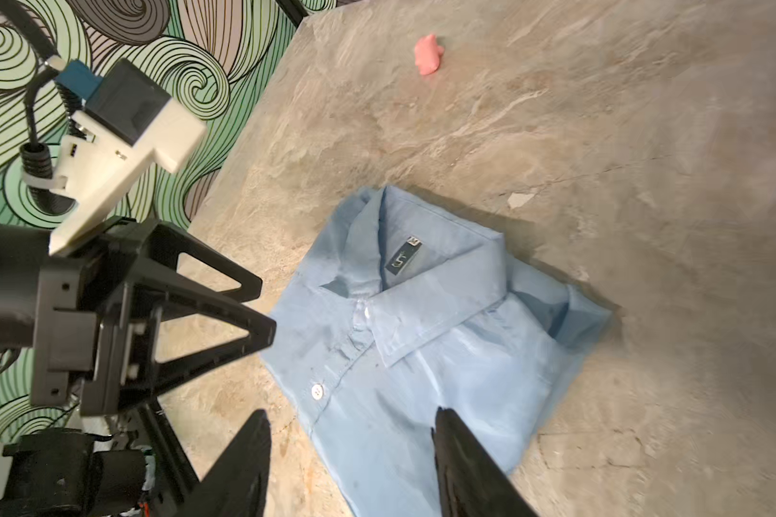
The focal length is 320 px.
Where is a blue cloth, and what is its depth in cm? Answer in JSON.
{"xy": [467, 334], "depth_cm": 24.1}
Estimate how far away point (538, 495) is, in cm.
20.9
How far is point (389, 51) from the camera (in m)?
0.480
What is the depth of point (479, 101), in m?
0.354
